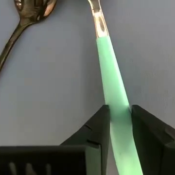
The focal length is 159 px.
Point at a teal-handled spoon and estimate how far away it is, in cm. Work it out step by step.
Pixel: (111, 73)
Opposite edges: (103, 89), (123, 85)
Span in the image = √((123 − 103)² + (89 − 85)²) = 20 px
True span ≈ 1.4 cm
Depth = focal length × true span / span in the image = 159 × 1.4 / 20 = 11.1 cm
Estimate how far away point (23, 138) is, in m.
0.125
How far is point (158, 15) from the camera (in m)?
0.118
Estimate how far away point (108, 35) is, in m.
0.114
